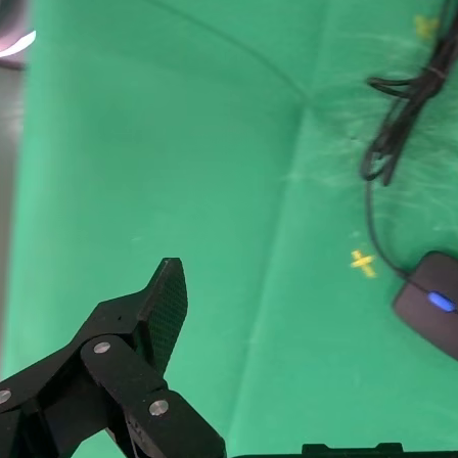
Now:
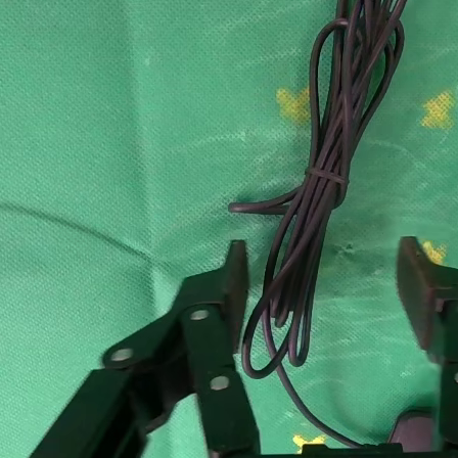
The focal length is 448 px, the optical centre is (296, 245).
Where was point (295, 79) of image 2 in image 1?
[429, 12]
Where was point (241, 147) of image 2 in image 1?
[384, 45]
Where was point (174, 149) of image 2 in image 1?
[344, 34]
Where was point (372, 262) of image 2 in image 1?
[441, 144]
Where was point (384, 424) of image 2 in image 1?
[413, 260]
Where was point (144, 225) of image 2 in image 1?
[310, 77]
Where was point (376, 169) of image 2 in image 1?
out of view
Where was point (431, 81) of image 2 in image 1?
out of view
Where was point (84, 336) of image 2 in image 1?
[249, 139]
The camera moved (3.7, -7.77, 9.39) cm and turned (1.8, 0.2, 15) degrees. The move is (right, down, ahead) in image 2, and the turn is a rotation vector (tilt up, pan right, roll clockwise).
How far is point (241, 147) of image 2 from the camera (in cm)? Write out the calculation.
Same point in image 1: (384, 45)
Lens distortion: small
With the camera's turn undone = (384, 45) rotated by (-1.8, -0.2, -15) degrees = (329, 46)
Shift in y = 46 − 147 = -101 px
Pixels from centre = 46 − 245 = -199 px
Depth = (focal length × move down − pixels from centre × move ahead) / shift = (448 × (-7.77) − (-199) × 9.39) / (-101) = (-3480.96 − (-1868.61)) / (-101) = -1612.35 / (-101) = 16.0 cm
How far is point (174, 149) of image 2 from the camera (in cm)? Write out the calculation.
Same point in image 1: (344, 34)
Lens distortion: small
With the camera's turn undone = (344, 34) rotated by (-1.8, -0.2, -15) degrees = (288, 46)
Shift in x = 288 − 174 = 114 px
Pixels from centre = 288 − 296 = -8 px
Depth = (focal length × move right − pixels from centre × move ahead) / shift = (448 × 3.7 − (-8) × 9.39) / 114 = (1657.6 − (-75.12)) / 114 = 1732.72 / 114 = 15.2 cm
